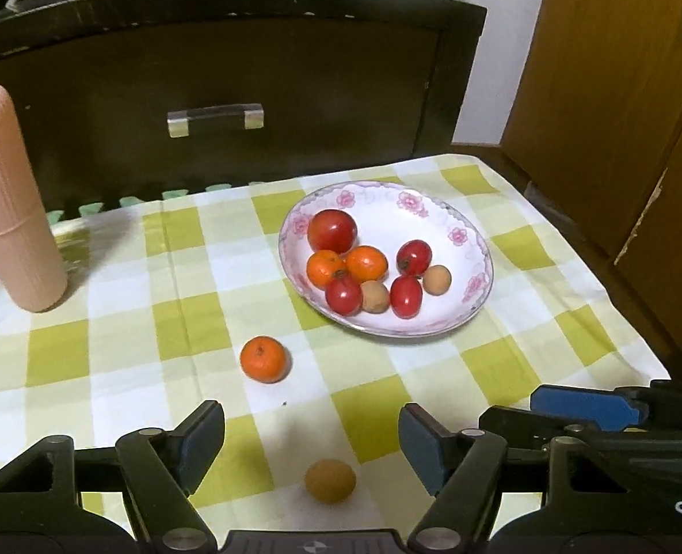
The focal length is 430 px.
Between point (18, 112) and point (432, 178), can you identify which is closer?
point (18, 112)

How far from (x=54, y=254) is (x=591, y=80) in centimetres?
93.3

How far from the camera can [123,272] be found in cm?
34.0

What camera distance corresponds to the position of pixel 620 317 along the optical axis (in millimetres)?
373

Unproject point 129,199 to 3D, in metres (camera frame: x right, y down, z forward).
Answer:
(-0.217, -0.084, 0.401)

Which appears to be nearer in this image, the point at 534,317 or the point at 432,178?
the point at 534,317

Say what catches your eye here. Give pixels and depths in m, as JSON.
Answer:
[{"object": "loose orange", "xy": [264, 360], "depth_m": 0.278}, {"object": "pink ribbed case", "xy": [0, 200], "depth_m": 0.215}, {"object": "checked cloth", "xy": [143, 298], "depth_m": 0.325}, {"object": "small longan", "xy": [330, 480], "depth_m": 0.232}, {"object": "flowered plate", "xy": [431, 205], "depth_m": 0.408}]

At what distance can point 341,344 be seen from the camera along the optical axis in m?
0.32

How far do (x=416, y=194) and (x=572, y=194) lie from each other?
59.8 centimetres

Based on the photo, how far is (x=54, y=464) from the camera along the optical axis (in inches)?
2.72

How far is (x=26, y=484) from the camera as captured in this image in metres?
0.06

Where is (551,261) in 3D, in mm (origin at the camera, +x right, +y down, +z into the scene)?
(222, -20, 417)

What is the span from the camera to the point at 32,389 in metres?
0.25

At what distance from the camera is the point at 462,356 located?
1.083 ft

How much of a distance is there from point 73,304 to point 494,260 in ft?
1.27

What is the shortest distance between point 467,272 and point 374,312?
0.10m

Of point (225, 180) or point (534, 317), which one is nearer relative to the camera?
point (534, 317)

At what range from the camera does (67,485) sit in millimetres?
62
